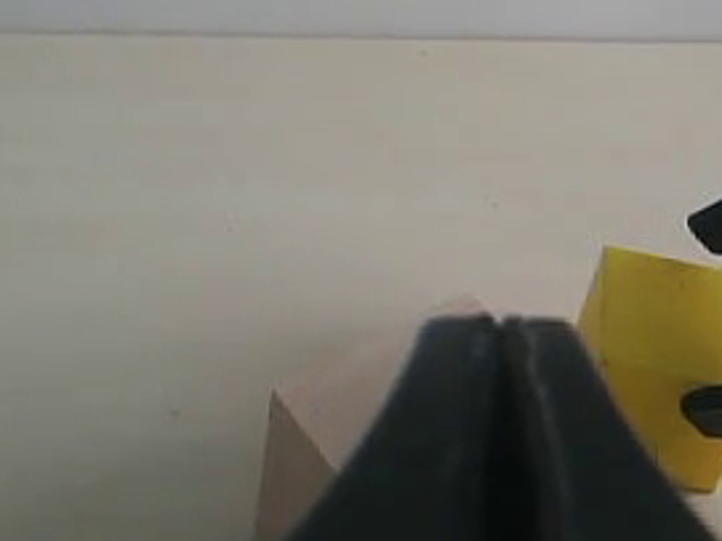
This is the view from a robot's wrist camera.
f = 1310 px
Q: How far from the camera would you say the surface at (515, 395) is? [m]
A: Around 0.101 m.
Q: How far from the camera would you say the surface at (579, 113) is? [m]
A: Around 0.664 m.
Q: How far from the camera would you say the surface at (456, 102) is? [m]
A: Around 0.656 m.
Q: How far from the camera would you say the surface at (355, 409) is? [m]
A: Around 0.424 m.
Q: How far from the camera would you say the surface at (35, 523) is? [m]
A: Around 0.477 m.
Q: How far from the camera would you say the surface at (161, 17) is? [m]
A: Around 0.657 m.
